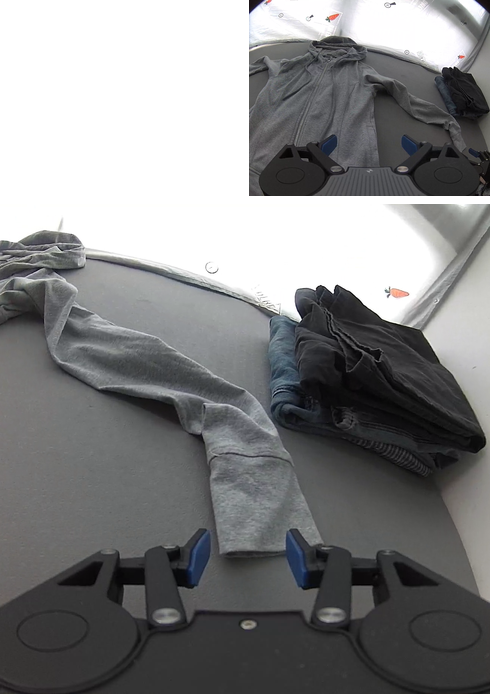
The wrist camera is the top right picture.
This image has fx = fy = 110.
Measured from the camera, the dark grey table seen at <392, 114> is 31.9 centimetres away.
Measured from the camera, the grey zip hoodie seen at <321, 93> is 28.7 centimetres away.
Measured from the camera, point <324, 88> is 30.1 centimetres away.
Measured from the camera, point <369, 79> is 33.7 centimetres away.
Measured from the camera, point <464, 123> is 41.6 centimetres away.
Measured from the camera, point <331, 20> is 40.6 centimetres away.
